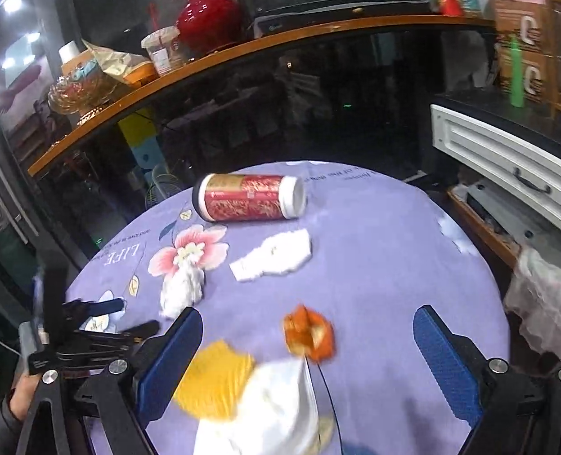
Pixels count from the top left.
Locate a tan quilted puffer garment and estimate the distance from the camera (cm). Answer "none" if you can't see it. none
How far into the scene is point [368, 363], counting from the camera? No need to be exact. About 22 cm.
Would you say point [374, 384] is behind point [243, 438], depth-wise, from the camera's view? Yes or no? Yes.
